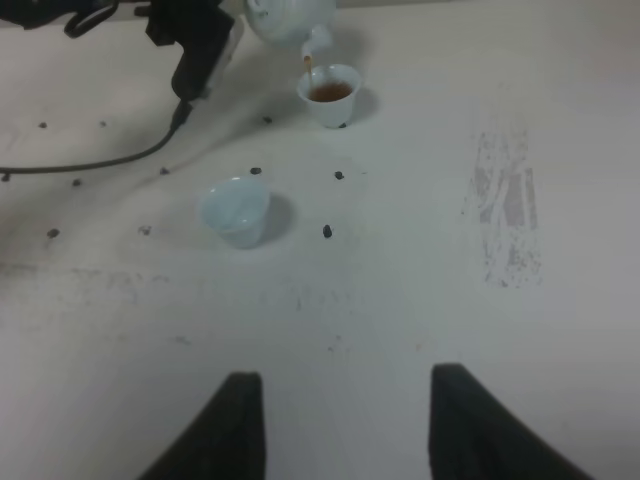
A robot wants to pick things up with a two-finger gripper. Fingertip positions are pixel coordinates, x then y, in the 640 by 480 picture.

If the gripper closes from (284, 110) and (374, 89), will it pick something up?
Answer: Yes

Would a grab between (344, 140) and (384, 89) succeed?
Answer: No

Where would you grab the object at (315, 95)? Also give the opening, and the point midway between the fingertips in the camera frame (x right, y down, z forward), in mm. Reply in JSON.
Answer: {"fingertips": [[290, 115], [375, 100]], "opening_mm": 81, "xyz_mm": [14, -128, 570]}

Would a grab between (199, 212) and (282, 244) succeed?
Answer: Yes

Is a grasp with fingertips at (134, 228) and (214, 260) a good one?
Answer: No

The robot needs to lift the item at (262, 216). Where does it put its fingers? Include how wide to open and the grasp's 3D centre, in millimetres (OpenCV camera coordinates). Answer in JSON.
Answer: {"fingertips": [[194, 242], [288, 209]], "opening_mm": 80, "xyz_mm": [-62, -15, 485]}

